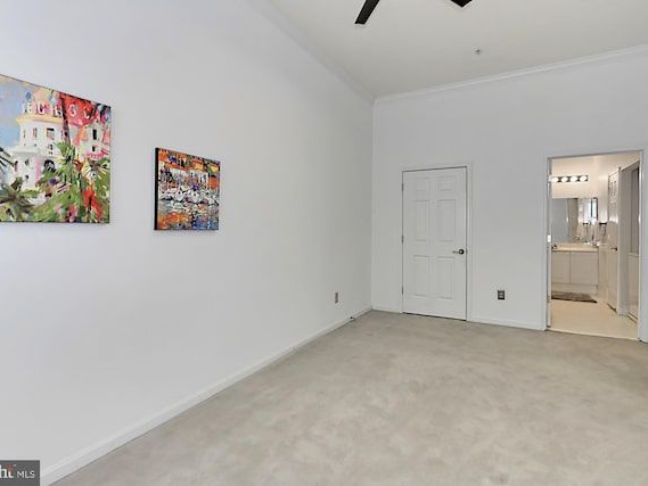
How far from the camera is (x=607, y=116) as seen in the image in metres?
4.02

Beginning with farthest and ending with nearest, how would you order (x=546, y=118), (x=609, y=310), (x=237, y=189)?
(x=609, y=310), (x=546, y=118), (x=237, y=189)

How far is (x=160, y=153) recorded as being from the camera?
226 cm

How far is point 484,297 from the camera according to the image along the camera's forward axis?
15.4 feet

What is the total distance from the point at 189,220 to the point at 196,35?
4.04ft

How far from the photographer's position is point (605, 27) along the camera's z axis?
3466mm

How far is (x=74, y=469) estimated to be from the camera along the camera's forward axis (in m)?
1.85

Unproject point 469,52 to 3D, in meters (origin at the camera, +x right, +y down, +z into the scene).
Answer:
(1.54, -2.01, 3.95)

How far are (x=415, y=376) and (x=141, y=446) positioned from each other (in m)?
1.99

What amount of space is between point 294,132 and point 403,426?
268cm

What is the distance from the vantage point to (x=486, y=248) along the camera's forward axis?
4670 millimetres

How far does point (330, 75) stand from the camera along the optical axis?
422cm

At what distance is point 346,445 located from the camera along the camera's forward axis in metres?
2.06

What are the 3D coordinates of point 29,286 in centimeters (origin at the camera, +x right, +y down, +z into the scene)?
(-132, 19, 168)

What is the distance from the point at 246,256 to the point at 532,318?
3485 mm

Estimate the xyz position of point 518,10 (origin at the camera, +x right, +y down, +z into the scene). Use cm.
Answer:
(167, -199, 319)

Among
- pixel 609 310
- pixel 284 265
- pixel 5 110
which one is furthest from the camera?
pixel 609 310

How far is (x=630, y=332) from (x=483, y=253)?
178cm

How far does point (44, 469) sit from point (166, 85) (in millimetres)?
2125

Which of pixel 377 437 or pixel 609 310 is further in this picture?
pixel 609 310

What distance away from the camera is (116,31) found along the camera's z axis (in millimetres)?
2002

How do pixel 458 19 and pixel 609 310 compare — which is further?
pixel 609 310
